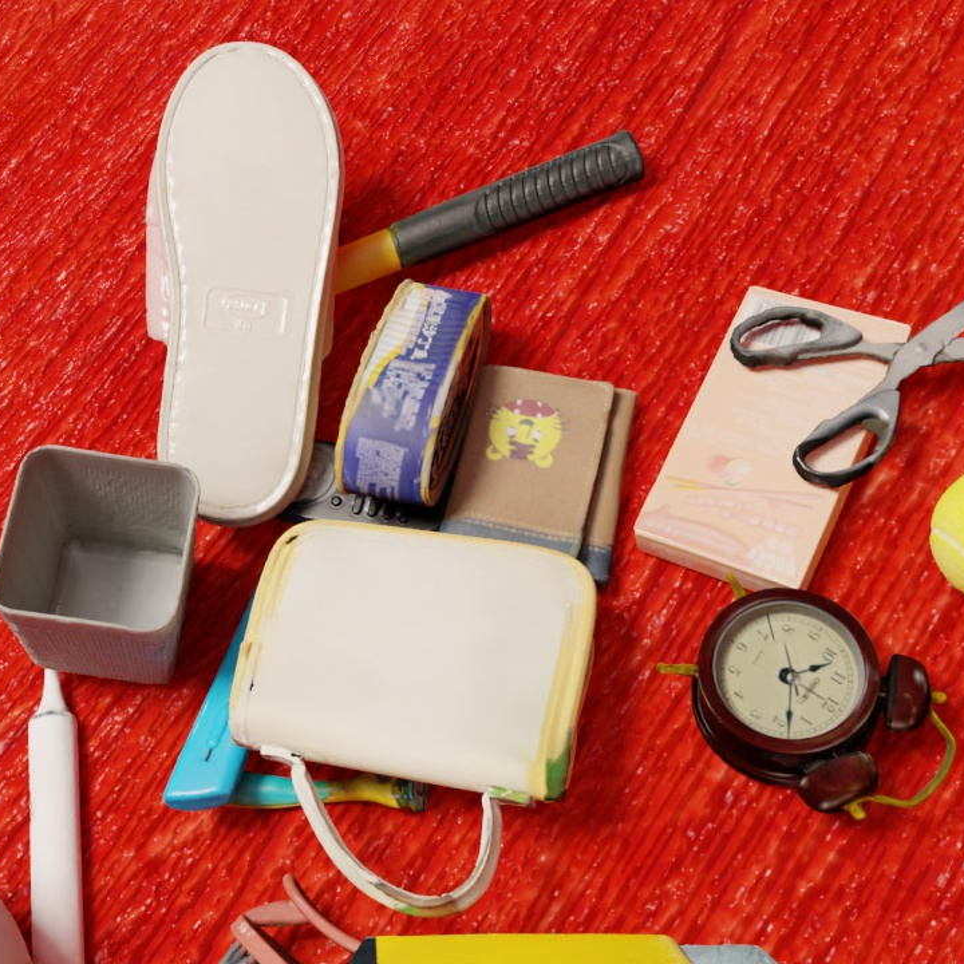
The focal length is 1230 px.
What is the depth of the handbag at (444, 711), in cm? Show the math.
Opposite edges: (412, 528), (414, 916)
Physical span across the line of sight: about 18.4 cm
Apparent span = sqrt((414 - 412)^2 + (916 - 528)^2) = 388 px
Depth = focal length * physical span / apparent span = 1230 * 18.4 / 388 = 58.3 cm
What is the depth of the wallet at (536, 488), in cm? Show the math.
Opposite edges: (574, 377), (527, 543)
Physical span across the line of sight: about 9.1 cm
Apparent span = sqrt((574 - 527)^2 + (543 - 377)^2) = 173 px
Depth = focal length * physical span / apparent span = 1230 * 9.1 / 173 = 64.7 cm
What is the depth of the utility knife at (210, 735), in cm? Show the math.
Opposite edges: (250, 602), (163, 800)
Physical span across the line of sight: about 11.3 cm
Apparent span = sqrt((250 - 163)^2 + (800 - 602)^2) = 216 px
Depth = focal length * physical span / apparent span = 1230 * 11.3 / 216 = 64.3 cm
